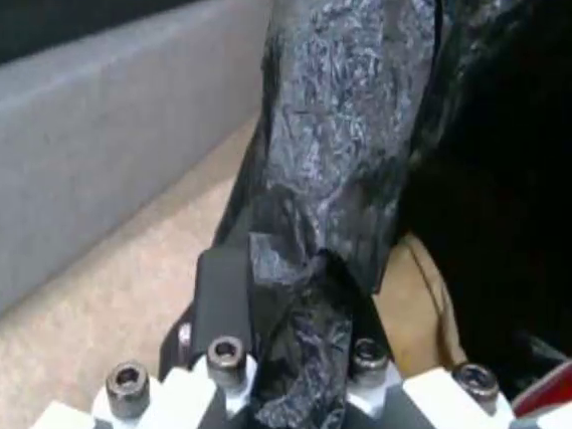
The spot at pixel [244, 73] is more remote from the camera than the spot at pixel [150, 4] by one hundred ninety-five millimetres.
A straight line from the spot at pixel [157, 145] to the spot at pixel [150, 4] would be one hundred twenty-five millimetres long.
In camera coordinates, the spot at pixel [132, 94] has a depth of five hundred twenty-four millimetres.
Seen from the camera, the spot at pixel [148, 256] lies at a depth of five hundred sixty-five millimetres.
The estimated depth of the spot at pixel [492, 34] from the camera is one hundred twenty-eight millimetres.
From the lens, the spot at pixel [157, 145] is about five hundred eighty-seven millimetres away.
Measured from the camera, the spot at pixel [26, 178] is four hundred thirty-four millimetres away.
